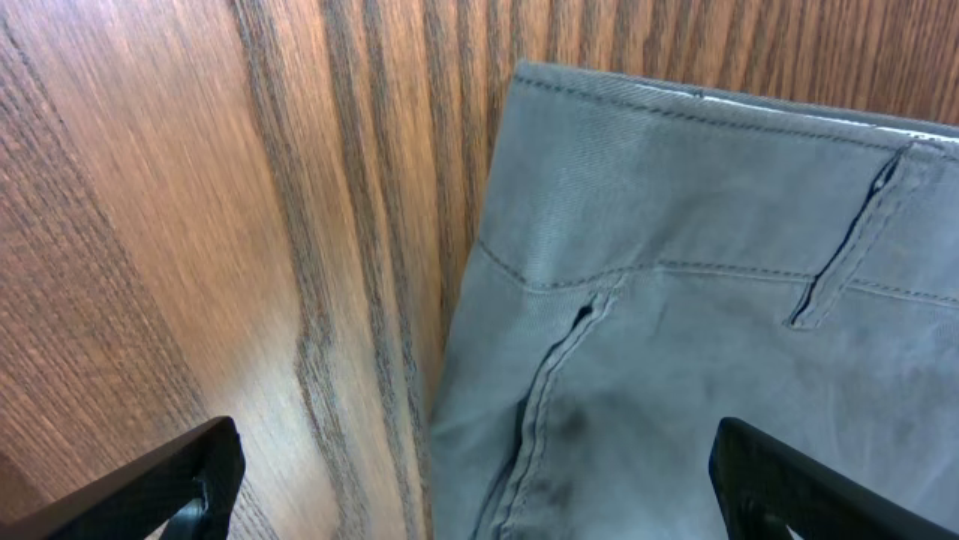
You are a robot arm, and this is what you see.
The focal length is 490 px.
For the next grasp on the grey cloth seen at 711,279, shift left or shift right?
right

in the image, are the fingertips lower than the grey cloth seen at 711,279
yes

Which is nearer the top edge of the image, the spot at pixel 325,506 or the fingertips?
the fingertips

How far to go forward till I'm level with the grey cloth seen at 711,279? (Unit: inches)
~1.8 in

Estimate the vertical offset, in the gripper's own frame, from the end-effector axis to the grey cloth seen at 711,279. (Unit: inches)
0.5 in up

